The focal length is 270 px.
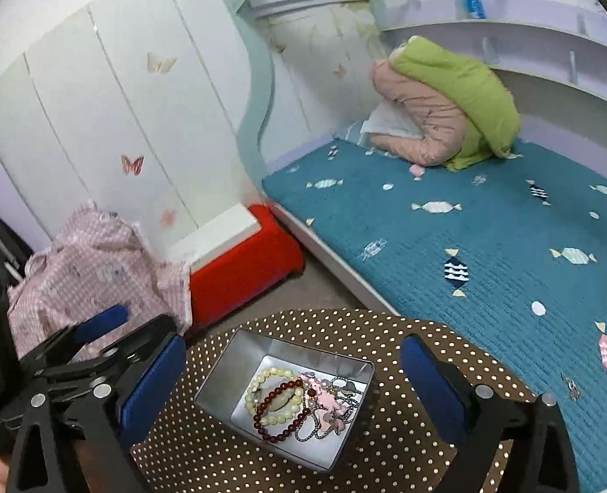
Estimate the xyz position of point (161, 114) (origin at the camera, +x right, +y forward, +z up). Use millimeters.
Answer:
(-666, 1035, 642)

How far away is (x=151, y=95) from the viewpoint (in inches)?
37.87

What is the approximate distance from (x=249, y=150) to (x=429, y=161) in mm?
878

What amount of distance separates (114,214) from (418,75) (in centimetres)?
138.0

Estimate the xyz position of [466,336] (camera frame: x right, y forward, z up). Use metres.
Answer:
(0.360, 0.481, -0.190)

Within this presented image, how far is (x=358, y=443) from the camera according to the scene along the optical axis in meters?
0.192

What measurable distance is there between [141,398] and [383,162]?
4.085ft

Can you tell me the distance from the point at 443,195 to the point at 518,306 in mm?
501

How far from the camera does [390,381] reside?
22.9 centimetres

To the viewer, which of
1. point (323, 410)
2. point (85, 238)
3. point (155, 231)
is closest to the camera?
point (323, 410)

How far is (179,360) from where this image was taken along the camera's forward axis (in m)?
0.094

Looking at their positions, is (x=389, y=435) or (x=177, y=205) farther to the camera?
(x=177, y=205)

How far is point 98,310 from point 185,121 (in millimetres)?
931

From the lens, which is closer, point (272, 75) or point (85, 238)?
point (85, 238)

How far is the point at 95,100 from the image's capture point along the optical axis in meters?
0.824

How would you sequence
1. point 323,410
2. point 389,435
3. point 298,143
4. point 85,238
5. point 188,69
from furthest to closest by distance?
point 298,143
point 188,69
point 85,238
point 323,410
point 389,435

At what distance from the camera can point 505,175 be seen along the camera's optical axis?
814mm

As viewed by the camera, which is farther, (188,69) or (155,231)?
(155,231)

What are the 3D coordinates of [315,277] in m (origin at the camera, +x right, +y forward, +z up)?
(0.061, 1.366, -0.157)

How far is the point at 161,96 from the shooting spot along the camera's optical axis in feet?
3.246

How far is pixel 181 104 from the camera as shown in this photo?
105.7cm

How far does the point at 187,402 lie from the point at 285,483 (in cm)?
16.7

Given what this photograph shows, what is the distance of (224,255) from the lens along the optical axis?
1.168 m
